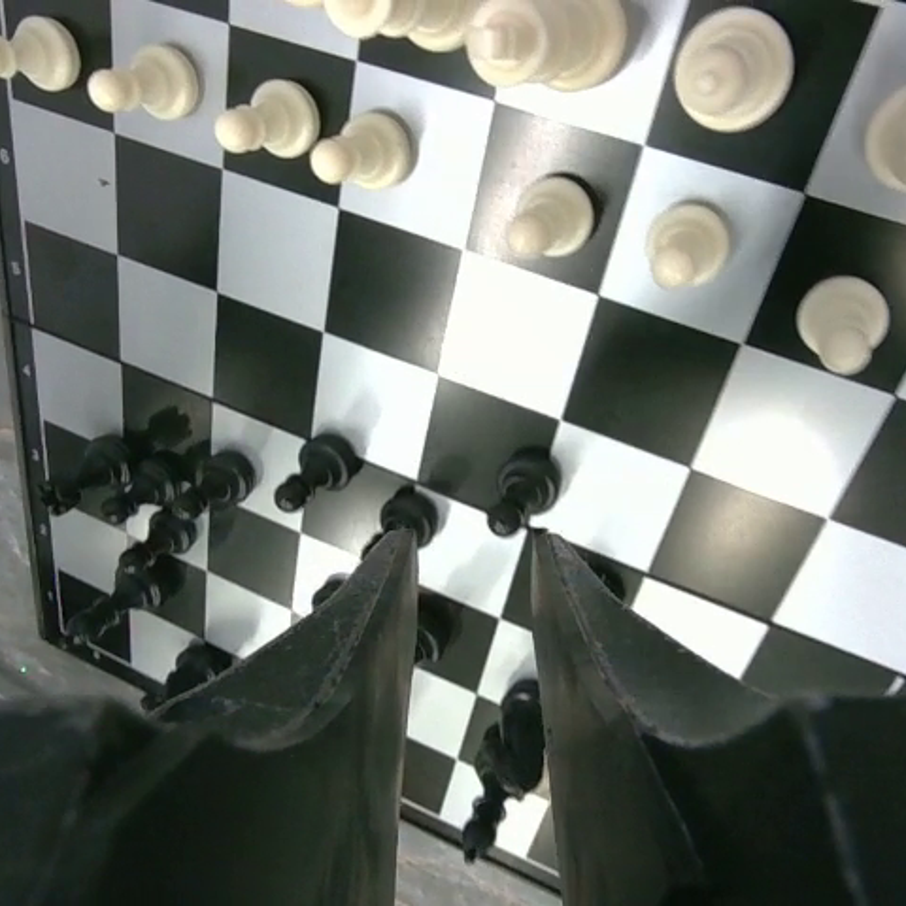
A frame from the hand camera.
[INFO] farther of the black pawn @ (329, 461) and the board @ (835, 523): the black pawn
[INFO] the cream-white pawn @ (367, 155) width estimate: 15 mm
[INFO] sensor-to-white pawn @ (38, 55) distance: 187 mm
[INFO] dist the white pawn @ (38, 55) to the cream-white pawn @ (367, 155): 88 mm
